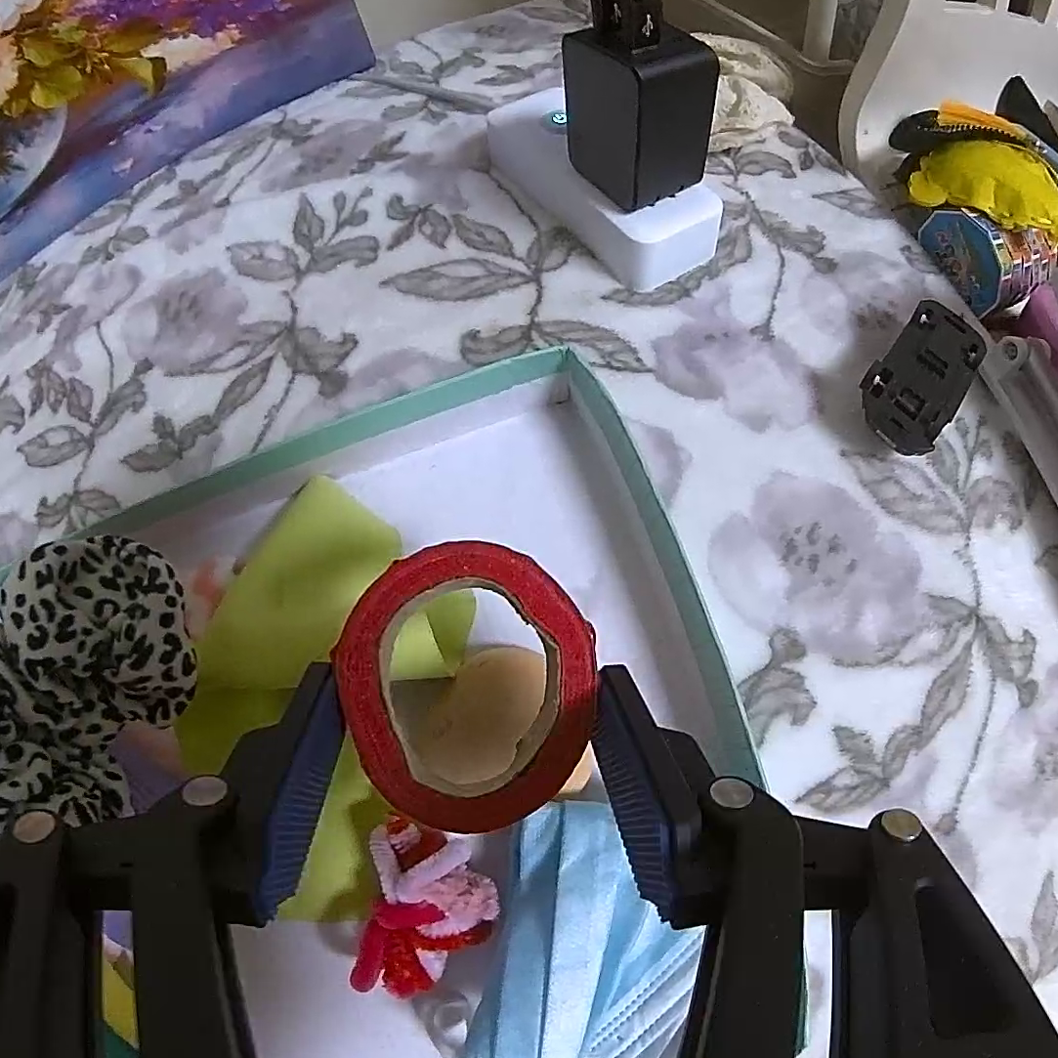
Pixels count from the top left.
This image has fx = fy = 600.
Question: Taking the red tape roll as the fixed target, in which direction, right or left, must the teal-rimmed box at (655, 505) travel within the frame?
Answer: Left.

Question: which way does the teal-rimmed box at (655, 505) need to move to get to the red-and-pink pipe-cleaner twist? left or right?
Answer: Left.

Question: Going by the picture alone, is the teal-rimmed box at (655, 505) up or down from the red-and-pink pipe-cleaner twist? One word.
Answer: Up.

